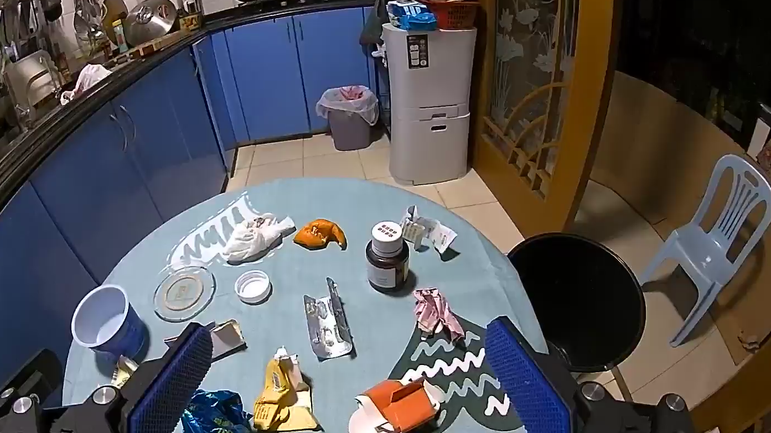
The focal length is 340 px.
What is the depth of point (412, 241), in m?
0.410
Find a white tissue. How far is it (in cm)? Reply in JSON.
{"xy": [254, 238], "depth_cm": 40.4}
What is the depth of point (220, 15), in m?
1.788
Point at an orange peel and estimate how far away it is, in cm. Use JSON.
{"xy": [321, 235], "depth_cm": 42.0}
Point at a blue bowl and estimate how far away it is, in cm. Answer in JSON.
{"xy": [108, 321], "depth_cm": 33.5}
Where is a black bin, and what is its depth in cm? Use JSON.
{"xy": [586, 298], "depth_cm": 43.3}
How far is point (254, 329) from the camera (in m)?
0.335
